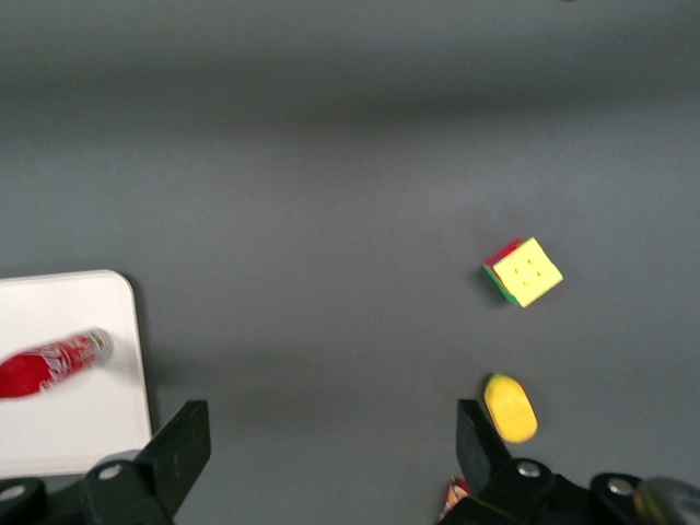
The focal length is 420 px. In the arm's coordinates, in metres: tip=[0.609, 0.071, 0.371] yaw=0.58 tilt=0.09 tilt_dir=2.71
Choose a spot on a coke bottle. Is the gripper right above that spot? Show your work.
Coke bottle: pixel (49, 364)
Where the gripper would land: (364, 289)
Error right in the picture ≈ -0.335 m
Error up in the picture ≈ -0.065 m
Picture right, in the arm's axes = (cos(yaw), sin(yaw)) = (cos(0.58), sin(0.58)) = (0.836, 0.548)
Picture up, in the arm's axes = (-sin(yaw), cos(yaw)) = (-0.548, 0.836)
Move = error right × picture right + error up × picture up = -0.335 × (0.836, 0.548) + (-0.065) × (-0.548, 0.836) = (-0.244, -0.238) m
New position = tip + move = (0.609, 0.071) + (-0.244, -0.238) = (0.365, -0.167) m
Distance to move = √((-0.244)² + (-0.238)²) = 0.341 m
Lined up (within 0.02 m)? 0.341 ≥ 0.02, so no
